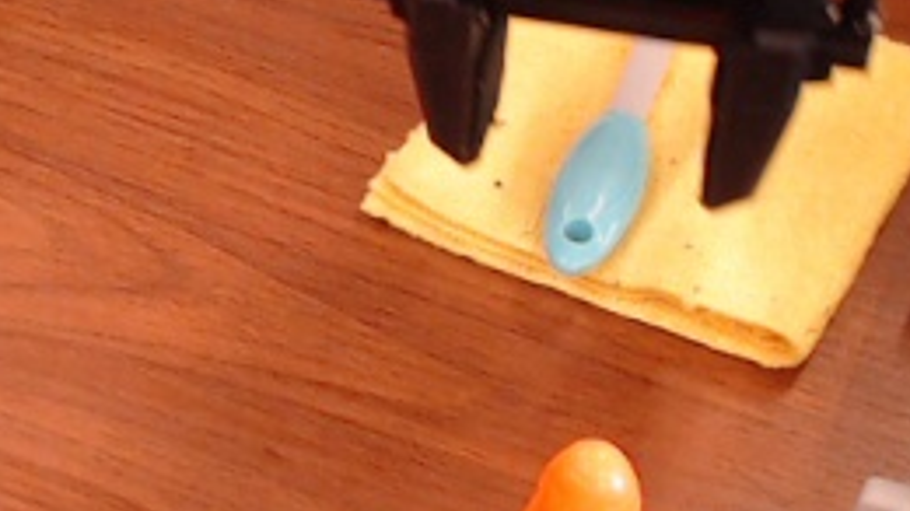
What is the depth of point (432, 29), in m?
0.43
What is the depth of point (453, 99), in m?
0.45
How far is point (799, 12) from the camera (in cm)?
41.0
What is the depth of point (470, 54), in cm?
43.4
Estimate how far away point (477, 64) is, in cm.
44.4
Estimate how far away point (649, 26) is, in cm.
42.5
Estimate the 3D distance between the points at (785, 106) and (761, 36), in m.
0.02
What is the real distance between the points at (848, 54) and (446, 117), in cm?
8.3
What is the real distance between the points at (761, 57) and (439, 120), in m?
0.07
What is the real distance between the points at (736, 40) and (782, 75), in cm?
1.1
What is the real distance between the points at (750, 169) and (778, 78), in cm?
2.6
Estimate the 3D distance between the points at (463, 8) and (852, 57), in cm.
7.6
